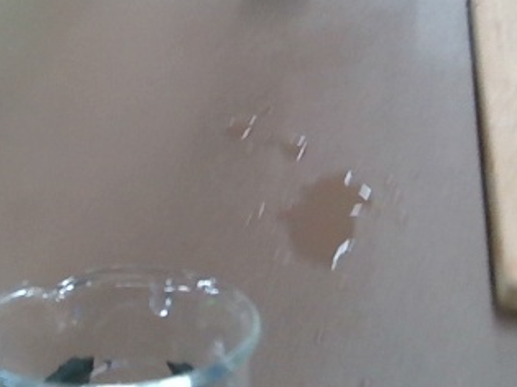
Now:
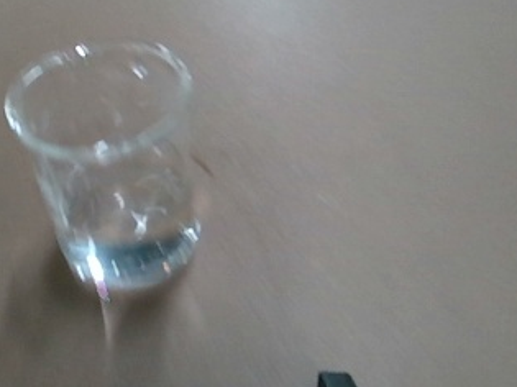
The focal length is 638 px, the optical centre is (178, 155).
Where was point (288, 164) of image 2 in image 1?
out of view
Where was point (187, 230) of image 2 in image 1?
out of view
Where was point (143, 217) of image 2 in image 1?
out of view
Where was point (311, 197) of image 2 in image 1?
out of view
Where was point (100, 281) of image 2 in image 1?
out of view
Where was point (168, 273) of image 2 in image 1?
out of view
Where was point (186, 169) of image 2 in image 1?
out of view
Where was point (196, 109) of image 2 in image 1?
out of view
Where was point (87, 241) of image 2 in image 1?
out of view
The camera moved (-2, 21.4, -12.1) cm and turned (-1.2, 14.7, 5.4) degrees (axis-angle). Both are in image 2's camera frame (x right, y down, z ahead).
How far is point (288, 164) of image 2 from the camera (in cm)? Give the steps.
In image 1: out of view, so can't triangulate
Estimated depth ≈ 22.1 cm
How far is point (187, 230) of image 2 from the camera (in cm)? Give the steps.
In image 1: out of view, so can't triangulate
Estimated depth ≈ 20.2 cm
